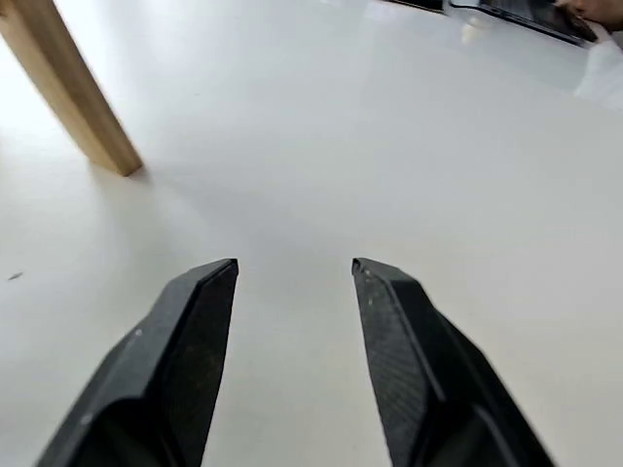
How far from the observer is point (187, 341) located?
62mm

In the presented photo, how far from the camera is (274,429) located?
103 millimetres

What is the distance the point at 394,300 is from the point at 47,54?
0.195m

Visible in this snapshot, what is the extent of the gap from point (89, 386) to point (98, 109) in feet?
0.561

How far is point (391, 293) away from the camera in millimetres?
69

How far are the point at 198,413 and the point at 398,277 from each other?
57mm

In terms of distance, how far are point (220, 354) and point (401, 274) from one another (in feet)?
0.177

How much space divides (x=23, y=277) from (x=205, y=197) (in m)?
0.098

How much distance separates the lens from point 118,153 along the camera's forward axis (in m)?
0.181

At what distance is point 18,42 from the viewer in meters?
0.137

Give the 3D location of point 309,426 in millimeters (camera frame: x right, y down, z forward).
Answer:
(1, 64, 107)

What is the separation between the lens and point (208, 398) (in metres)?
0.073

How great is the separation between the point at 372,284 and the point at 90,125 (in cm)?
18.3

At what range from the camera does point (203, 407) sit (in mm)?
70

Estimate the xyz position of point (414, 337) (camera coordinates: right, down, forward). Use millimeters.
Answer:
(22, 17, 59)

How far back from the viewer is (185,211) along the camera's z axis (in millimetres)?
178

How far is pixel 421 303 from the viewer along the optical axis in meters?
0.066

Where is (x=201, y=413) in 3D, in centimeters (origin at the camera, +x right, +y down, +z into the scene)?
(-2.4, 3.7, 6.8)
